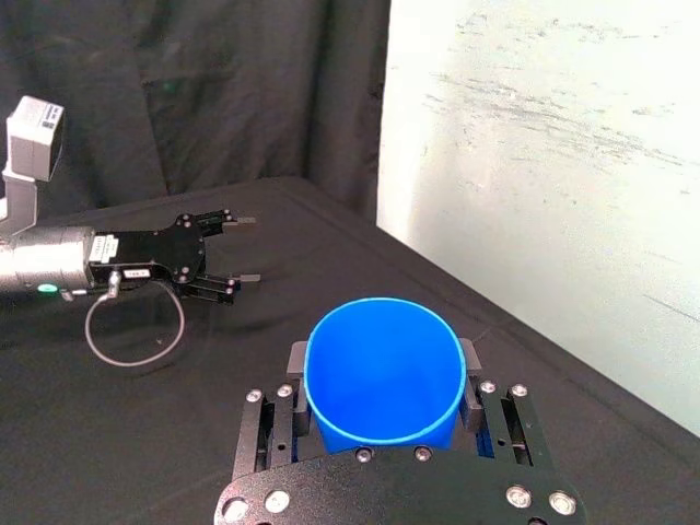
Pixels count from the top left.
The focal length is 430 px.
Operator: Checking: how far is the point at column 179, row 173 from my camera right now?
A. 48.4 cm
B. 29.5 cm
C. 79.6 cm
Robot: C
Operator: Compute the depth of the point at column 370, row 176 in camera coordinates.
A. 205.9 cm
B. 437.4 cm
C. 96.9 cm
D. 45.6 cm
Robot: C
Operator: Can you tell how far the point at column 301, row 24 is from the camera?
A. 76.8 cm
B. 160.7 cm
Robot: A
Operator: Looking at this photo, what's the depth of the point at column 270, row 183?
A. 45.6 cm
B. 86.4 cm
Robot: B
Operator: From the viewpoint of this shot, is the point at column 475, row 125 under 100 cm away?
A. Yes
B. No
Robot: A
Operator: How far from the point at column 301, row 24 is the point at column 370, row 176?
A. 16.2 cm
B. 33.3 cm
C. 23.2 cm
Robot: B
